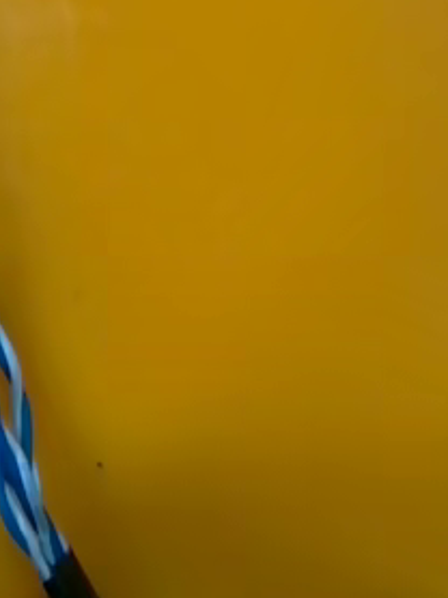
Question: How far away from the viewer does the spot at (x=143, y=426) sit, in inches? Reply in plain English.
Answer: The estimated depth of the spot at (x=143, y=426) from the camera is 3.9 in.

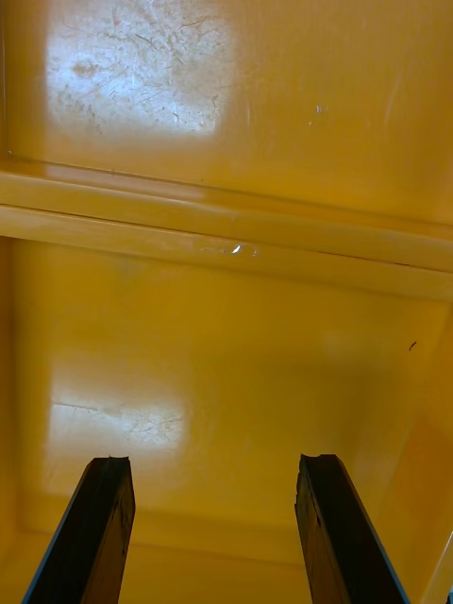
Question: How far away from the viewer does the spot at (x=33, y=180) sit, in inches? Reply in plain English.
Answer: The estimated depth of the spot at (x=33, y=180) from the camera is 6.6 in.

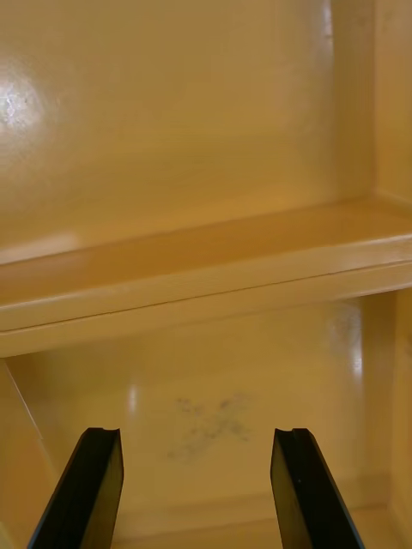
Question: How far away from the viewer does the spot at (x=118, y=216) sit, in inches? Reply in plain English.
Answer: The estimated depth of the spot at (x=118, y=216) from the camera is 8.6 in.

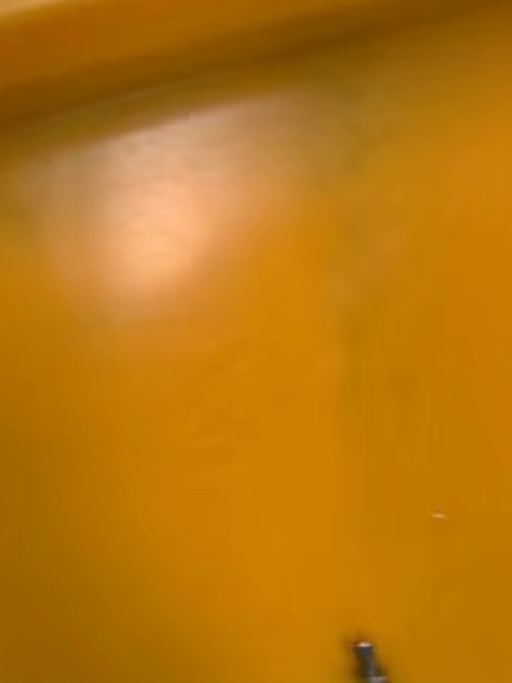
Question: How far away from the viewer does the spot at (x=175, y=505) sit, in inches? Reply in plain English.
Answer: The estimated depth of the spot at (x=175, y=505) from the camera is 8.5 in.

